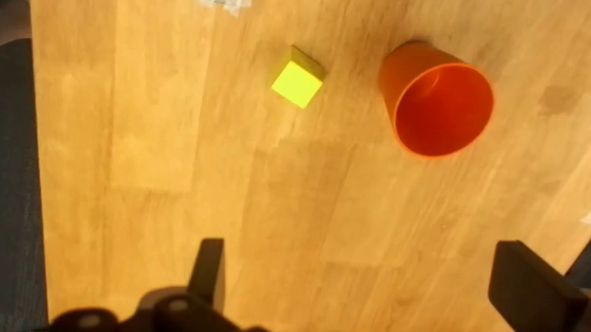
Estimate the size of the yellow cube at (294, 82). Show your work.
Actual size ≈ 3.9 cm
Endpoints: (285, 98), (310, 58)
Apparent size = √((310 − 285)² + (98 − 58)²) = 47 px
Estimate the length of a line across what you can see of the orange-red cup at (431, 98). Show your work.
Actual size ≈ 7.7 cm
Endpoints: (407, 149), (453, 56)
Apparent size = √((453 − 407)² + (149 − 56)²) = 104 px
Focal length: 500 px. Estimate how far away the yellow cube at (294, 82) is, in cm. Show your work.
Depth = focal length × actual size / apparent size = 500 × 3.9 / 47 = 41.5 cm
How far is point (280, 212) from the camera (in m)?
0.521
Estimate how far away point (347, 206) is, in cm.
52.0
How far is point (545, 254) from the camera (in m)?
0.572
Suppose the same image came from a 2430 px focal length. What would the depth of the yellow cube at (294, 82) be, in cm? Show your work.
Depth = focal length × actual size / apparent size = 2430 × 3.9 / 47 = 201.6 cm
